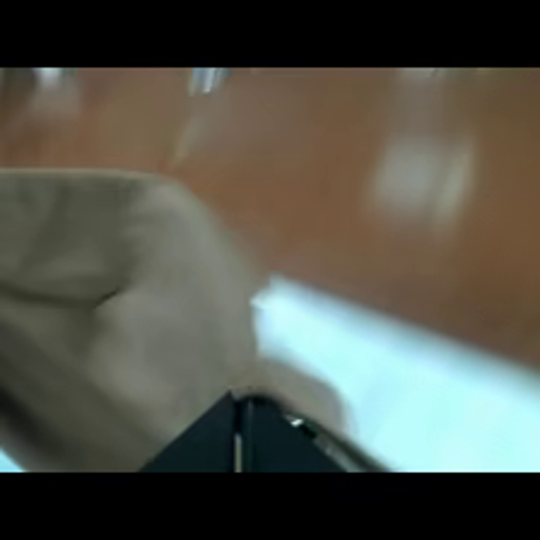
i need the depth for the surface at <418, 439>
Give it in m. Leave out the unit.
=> 0.669
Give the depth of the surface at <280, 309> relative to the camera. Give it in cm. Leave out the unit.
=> 83.3
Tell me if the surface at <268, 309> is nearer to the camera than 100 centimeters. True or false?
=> True
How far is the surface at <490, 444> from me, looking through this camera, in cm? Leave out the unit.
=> 64.6
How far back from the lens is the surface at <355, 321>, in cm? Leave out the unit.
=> 78.6
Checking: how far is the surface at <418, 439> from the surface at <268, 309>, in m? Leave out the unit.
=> 0.286
